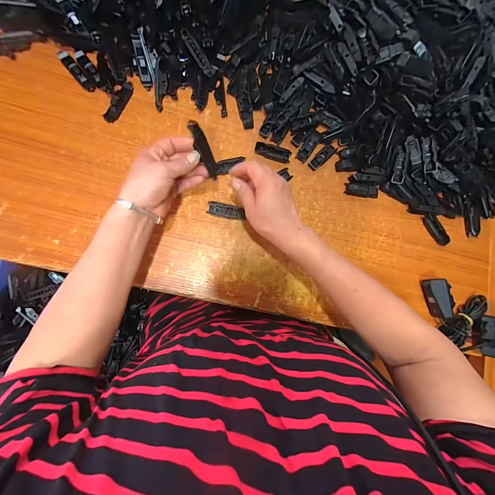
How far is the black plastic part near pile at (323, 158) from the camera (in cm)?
44.9
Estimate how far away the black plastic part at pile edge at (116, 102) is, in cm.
39.5
